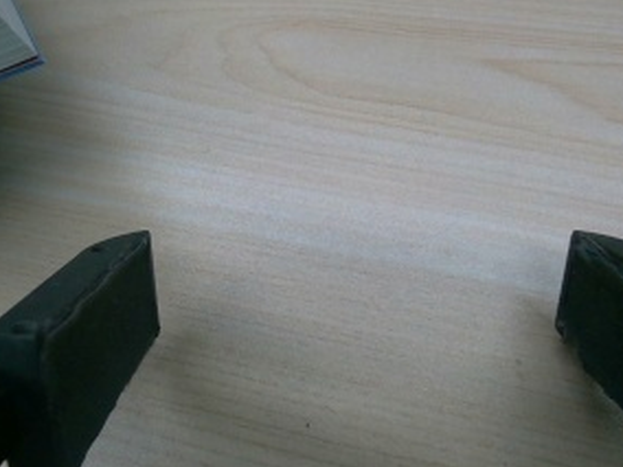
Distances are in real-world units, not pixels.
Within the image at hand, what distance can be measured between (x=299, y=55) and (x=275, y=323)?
0.083 m

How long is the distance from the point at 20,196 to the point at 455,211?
113mm

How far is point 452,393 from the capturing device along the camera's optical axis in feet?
0.310

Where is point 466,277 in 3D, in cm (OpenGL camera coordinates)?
(3.4, -1.0, -10.6)

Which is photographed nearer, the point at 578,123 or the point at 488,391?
the point at 488,391

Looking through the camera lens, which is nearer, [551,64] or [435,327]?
[435,327]

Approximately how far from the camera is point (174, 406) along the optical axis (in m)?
0.098

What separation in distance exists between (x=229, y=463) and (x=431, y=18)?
13.5 centimetres

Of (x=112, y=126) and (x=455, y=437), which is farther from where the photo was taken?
(x=112, y=126)

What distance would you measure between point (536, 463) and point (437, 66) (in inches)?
4.06

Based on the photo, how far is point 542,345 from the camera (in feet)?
0.319

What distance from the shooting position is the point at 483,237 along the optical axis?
11.0 centimetres

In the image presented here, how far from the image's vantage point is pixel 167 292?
0.110 metres

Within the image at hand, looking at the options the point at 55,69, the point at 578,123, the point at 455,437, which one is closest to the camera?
the point at 455,437

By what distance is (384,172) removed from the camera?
0.121 metres

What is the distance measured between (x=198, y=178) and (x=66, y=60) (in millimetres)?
70

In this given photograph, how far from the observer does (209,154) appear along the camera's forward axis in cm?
12.8

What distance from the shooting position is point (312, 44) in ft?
0.477

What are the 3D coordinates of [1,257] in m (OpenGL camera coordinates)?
(-0.077, -0.006, -0.118)

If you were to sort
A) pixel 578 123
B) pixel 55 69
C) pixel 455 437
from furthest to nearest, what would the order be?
pixel 55 69 > pixel 578 123 > pixel 455 437

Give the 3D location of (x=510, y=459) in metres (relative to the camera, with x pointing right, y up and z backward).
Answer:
(0.037, -0.042, -0.088)

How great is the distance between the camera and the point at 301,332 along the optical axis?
0.103 meters

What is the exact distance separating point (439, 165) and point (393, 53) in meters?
0.043
